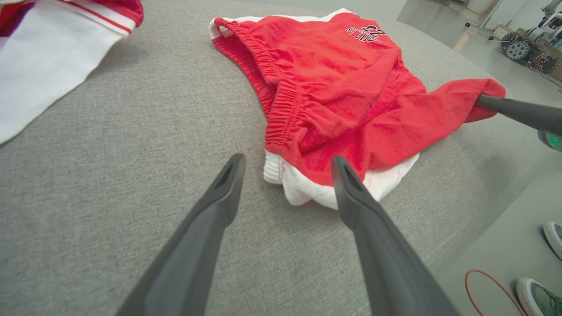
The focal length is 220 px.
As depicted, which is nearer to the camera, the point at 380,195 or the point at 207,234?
the point at 207,234

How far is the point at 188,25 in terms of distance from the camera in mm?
246

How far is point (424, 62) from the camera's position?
351mm

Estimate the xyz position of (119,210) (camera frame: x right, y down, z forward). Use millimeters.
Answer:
(-90, 33, 115)

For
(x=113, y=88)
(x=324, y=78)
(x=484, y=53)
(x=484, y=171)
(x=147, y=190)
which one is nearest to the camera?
(x=147, y=190)

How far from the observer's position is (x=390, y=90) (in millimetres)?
234

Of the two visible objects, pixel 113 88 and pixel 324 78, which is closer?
pixel 113 88

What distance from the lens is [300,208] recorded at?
0.148m

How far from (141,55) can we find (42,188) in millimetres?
134

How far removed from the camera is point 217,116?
0.168 meters

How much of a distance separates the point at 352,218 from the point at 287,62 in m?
0.182

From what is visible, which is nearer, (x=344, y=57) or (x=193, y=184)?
(x=193, y=184)

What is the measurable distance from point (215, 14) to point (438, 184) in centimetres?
34.0

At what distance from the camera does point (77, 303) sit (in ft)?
0.301

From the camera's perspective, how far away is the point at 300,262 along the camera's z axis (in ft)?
0.435

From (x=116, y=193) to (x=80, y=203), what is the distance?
18 mm

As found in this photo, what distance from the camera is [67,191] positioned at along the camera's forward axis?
11.3 centimetres

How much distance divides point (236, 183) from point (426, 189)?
0.186m

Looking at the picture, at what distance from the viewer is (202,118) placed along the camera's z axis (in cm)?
16.4

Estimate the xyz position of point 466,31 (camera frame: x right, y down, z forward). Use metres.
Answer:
(2.373, -1.527, 2.597)

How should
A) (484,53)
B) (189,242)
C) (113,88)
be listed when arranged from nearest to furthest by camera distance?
(189,242), (113,88), (484,53)

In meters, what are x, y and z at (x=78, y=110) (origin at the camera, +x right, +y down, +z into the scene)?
(-0.139, -0.028, 0.141)

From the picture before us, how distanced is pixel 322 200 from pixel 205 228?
74 millimetres
